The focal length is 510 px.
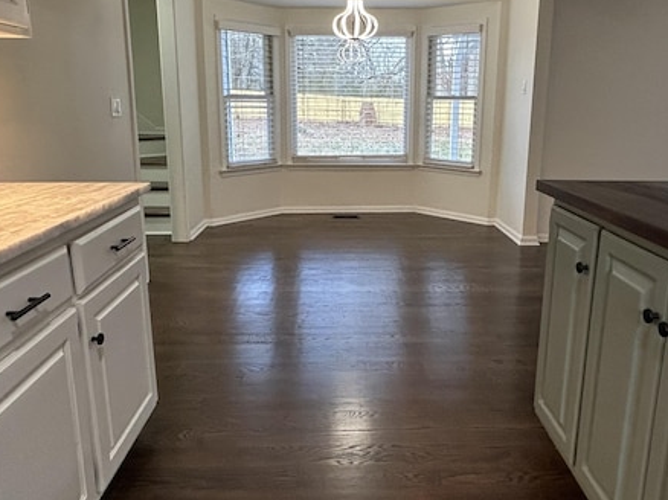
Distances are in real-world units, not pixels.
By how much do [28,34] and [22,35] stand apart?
19 millimetres

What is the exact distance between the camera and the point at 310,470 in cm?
185

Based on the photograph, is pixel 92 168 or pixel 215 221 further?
pixel 215 221

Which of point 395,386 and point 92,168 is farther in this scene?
point 92,168

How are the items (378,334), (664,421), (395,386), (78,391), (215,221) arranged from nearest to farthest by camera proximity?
1. (664,421)
2. (78,391)
3. (395,386)
4. (378,334)
5. (215,221)

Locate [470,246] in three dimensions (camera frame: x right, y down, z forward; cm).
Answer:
(122, -4, 444)

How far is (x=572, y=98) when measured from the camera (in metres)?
4.24

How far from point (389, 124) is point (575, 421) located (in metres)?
4.35

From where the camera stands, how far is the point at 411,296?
132 inches

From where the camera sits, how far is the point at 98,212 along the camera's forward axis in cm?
147

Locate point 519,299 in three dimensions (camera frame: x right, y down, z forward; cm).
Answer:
(121, 32, 327)

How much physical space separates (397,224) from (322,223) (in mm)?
772

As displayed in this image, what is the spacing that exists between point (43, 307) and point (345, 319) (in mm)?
1942

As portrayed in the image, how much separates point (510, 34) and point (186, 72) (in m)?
2.99

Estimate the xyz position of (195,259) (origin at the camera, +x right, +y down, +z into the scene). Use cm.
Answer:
(-108, 7, 412)

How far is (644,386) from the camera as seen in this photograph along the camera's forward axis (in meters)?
1.24

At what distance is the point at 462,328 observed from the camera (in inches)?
114

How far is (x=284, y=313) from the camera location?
3.13 m

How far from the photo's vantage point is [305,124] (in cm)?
551

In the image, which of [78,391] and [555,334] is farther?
[555,334]

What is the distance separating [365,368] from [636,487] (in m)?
1.35

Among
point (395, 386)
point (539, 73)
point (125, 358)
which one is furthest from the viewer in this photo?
point (539, 73)

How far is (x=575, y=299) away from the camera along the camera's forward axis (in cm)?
160
